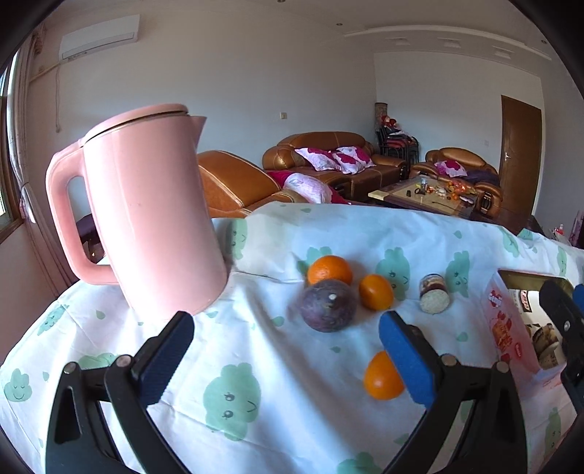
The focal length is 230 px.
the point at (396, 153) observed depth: 3361 millimetres
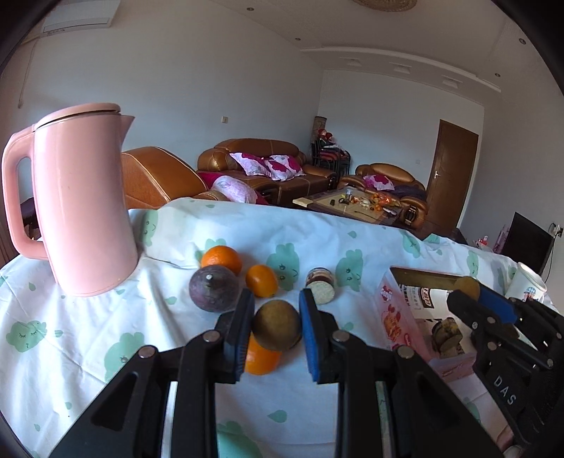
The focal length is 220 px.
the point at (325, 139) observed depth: 3932 millimetres
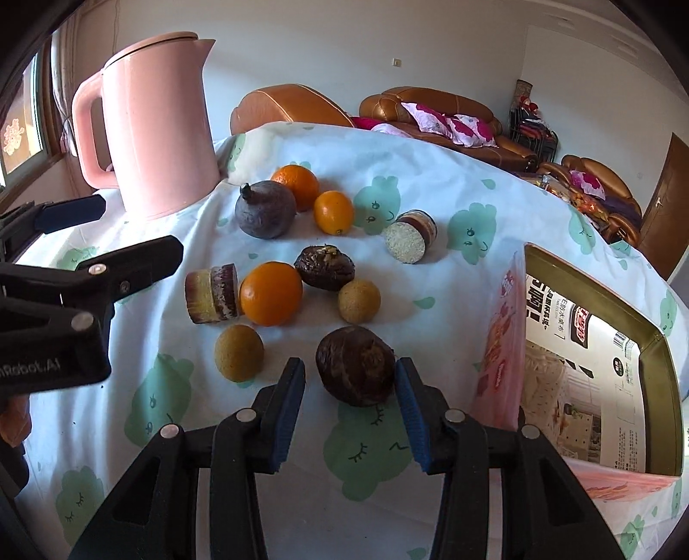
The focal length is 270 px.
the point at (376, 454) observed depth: 107 millimetres
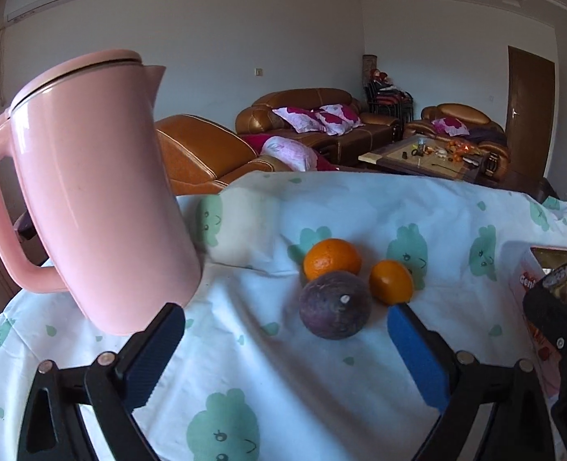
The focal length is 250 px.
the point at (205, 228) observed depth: 264 millimetres
